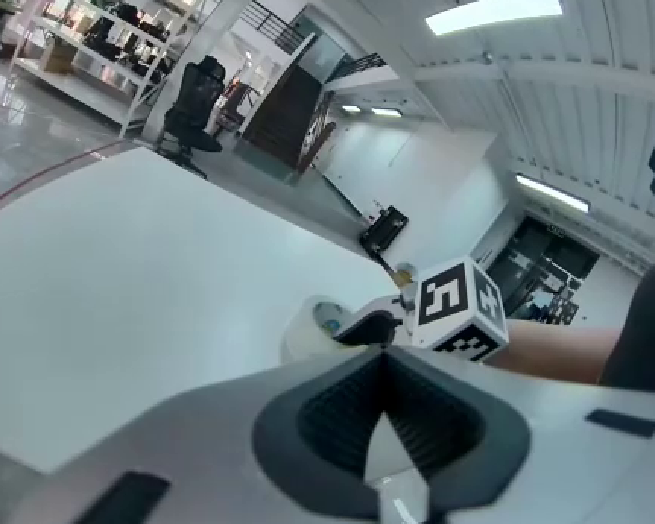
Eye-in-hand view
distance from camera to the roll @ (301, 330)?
about 0.9 feet
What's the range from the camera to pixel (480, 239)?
about 11.4 feet
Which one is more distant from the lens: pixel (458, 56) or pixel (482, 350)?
pixel (458, 56)
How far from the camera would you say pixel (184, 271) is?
about 1.0 feet
